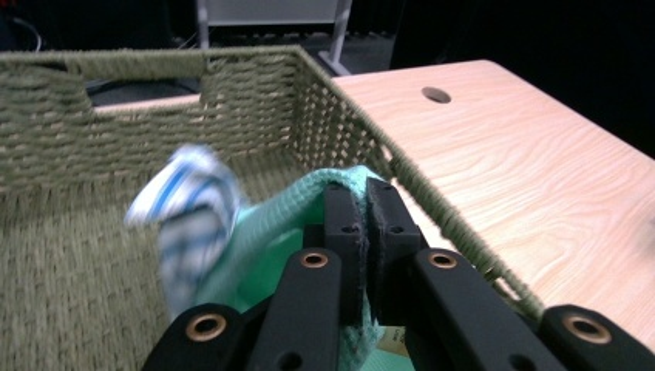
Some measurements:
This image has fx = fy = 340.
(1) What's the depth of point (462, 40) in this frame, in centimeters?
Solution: 157.2 cm.
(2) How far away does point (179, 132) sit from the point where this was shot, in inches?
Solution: 11.7 in.
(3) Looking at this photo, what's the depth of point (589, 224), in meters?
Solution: 0.384 m.
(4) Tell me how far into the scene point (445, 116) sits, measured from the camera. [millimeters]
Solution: 493 mm.
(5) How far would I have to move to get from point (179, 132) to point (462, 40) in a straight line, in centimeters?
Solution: 162.1 cm.
